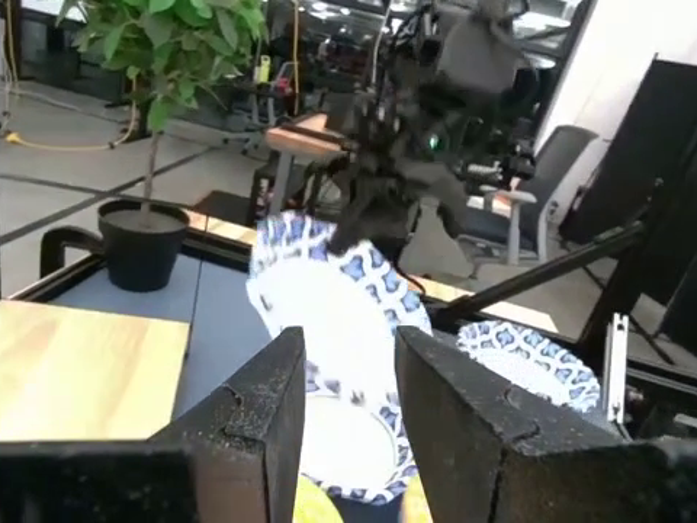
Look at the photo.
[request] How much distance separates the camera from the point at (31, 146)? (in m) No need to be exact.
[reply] 3.68
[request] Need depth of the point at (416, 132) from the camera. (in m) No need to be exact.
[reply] 0.41
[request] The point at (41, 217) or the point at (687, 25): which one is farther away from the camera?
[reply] point at (687, 25)
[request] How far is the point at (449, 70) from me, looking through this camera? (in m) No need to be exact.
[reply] 0.38
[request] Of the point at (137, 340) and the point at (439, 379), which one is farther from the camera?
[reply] point at (137, 340)
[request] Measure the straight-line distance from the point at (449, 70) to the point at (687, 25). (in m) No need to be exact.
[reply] 4.52
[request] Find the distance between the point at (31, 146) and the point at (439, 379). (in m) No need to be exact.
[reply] 4.59
